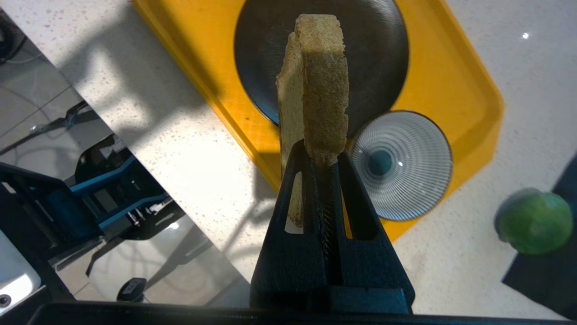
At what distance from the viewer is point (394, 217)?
0.984 feet

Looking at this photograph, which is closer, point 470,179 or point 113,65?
point 113,65

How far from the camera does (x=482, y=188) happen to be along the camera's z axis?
14.67 inches

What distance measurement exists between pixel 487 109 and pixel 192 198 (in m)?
0.38

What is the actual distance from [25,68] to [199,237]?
74.5 centimetres

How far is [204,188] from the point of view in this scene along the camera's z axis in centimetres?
32.8

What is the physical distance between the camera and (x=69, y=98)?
35.55 inches

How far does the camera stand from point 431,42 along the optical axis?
1.158 ft

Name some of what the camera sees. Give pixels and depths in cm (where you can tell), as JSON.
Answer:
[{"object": "lime", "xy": [534, 220], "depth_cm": 34.3}, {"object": "pale green bread", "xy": [322, 81]}]

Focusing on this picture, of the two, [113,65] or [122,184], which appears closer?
[113,65]

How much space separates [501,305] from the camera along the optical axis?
1.256 ft

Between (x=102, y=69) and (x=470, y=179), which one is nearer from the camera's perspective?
(x=102, y=69)

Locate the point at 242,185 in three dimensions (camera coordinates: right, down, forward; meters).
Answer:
(-0.053, 0.025, 0.333)

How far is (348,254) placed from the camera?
0.259ft

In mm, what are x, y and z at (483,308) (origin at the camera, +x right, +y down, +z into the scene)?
(258, 192, 380)

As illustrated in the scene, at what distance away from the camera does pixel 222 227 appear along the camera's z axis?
1.092ft

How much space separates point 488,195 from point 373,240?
1.225ft

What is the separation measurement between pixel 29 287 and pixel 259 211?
236 mm
